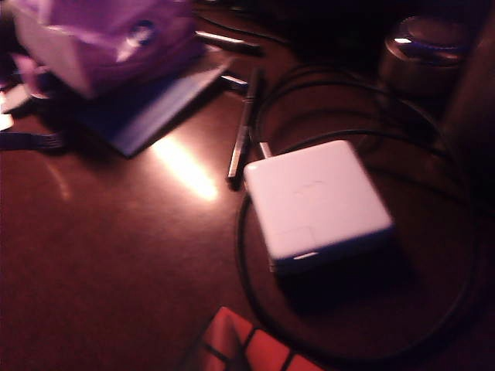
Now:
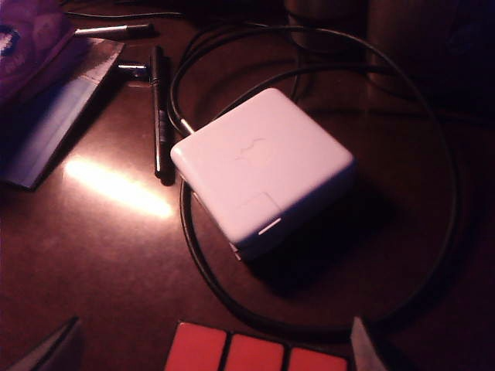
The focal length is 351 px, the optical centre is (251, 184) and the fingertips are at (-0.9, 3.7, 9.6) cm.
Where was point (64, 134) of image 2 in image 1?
[164, 121]
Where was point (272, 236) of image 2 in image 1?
[304, 264]
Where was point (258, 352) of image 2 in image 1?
[271, 347]
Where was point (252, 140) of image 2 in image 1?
[313, 180]
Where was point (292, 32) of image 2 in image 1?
[378, 94]
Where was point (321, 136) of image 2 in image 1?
[370, 196]
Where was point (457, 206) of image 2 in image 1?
[465, 290]
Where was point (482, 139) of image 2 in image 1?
out of view
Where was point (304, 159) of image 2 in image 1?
[350, 211]
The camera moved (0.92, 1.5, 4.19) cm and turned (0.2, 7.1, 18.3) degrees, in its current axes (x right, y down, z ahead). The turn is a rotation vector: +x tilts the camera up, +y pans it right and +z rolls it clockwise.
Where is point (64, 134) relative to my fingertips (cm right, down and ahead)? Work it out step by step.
Same point in image 1: (164, 121)
Lens distortion: small
With the camera's turn undone = (164, 121) rotated by (-0.2, -7.1, -18.3) degrees = (101, 158)
Shift in x = 101 - 64 = 37 px
Pixels from centre = 101 - 251 = -150 px
Depth = (focal length · move right - pixels from centre · move ahead) / shift = (351 · 0.92 - (-150) · 4.19) / 37 = (322.92 - (-628.5)) / 37 = 951.42 / 37 = 25.7 cm
Right of the camera = (x - centre x) · depth / focal length = (64 - 251) · 25.7 / 351 = -13.7 cm
Down from the camera = (y - centre y) · depth / focal length = (134 - 184) · 25.7 / 351 = -3.7 cm
Offset = (right, down, depth) - fingertips = (-13.7, -3.7, 25.7) - (-0.9, 3.7, 9.6) = (-12.8, -7.4, 16.1) cm
Between the fingers? no
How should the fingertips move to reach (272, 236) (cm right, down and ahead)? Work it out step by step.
Same point in image 1: (304, 264)
Lens distortion: small
With the camera's turn undone = (304, 264) rotated by (-0.2, -7.1, -18.3) degrees = (283, 250)
Shift in y = 250 - 236 = 14 px
Pixels from centre = 250 - 184 = 66 px
Depth = (focal length · move down - pixels from centre · move ahead) / shift = (351 · 1.5 - 66 · 4.19) / 14 = (526.5 - 276.54) / 14 = 249.96 / 14 = 17.9 cm
Right of the camera = (x - centre x) · depth / focal length = (272 - 251) · 17.9 / 351 = 1.1 cm
Down from the camera = (y - centre y) · depth / focal length = (236 - 184) · 17.9 / 351 = 2.7 cm
Offset = (right, down, depth) - fingertips = (1.1, 2.7, 17.9) - (-0.9, 3.7, 9.6) = (2.0, -1.0, 8.3) cm
Between the fingers? no
